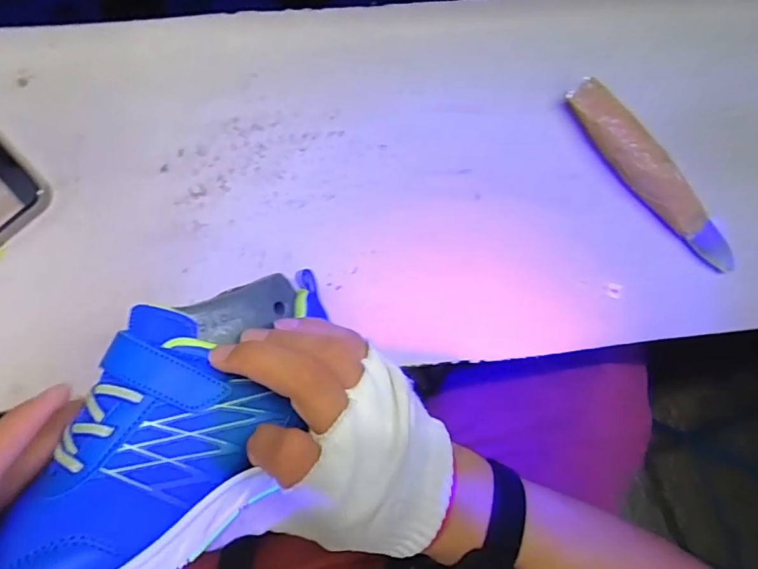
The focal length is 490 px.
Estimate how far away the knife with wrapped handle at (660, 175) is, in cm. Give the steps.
Opposite edges: (572, 90), (734, 268)
Physical size ≈ 16.8 cm
Size in pixels = √((734 − 572)² + (268 − 90)²) = 241 px
Distance from the camera = focal length × physical size ÷ size in pixels = 490 × 16.8 ÷ 241 = 34.2 cm
